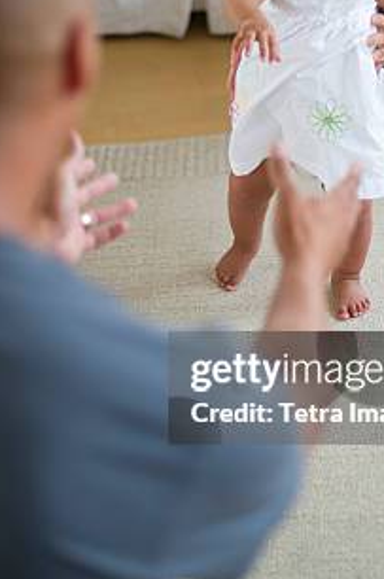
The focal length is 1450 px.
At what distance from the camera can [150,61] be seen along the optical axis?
130 inches

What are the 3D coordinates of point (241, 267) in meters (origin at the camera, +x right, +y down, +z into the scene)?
(0.08, -0.04, 2.47)

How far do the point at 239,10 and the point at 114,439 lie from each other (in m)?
1.51

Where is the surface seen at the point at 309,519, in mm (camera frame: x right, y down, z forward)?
(159, 310, 1987)

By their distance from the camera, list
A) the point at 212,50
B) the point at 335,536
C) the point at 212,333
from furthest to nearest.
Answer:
the point at 212,50 → the point at 335,536 → the point at 212,333

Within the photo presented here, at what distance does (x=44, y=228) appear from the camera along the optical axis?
3.95 ft

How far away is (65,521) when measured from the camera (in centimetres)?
83

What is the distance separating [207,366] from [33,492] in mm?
327

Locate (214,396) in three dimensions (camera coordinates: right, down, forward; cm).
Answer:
(2, 8, 116)

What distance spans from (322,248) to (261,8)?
1225 mm

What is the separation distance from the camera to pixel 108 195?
279cm

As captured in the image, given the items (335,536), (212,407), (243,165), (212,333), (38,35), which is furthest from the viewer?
(243,165)

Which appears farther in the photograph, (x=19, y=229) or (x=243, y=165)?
(x=243, y=165)

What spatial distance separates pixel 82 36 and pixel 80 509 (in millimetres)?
270

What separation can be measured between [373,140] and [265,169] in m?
0.19

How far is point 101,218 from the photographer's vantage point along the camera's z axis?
1.38 metres

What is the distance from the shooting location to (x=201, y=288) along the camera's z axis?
2487mm

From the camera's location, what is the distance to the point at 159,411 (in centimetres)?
85

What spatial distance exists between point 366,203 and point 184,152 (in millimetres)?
706

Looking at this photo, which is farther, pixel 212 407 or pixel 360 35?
pixel 360 35

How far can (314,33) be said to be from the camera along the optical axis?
7.34 feet

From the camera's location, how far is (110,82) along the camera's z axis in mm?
3227

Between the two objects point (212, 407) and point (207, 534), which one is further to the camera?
point (212, 407)
